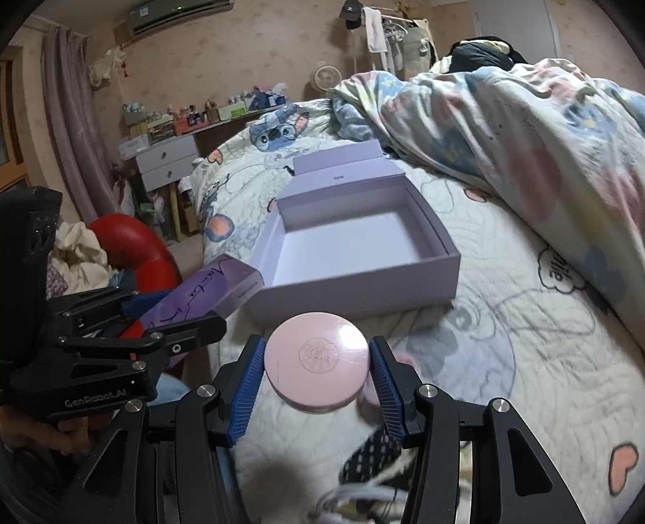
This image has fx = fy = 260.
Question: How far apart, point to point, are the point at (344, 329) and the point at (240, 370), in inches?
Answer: 2.1 inches

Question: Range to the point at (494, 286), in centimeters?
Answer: 25.2 centimeters

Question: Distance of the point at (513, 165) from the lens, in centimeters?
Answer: 31.7 centimeters

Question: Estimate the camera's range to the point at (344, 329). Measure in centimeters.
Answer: 11.7 centimeters

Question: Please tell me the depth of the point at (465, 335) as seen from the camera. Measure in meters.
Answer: 0.220 meters

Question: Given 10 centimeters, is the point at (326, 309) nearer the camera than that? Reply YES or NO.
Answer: NO

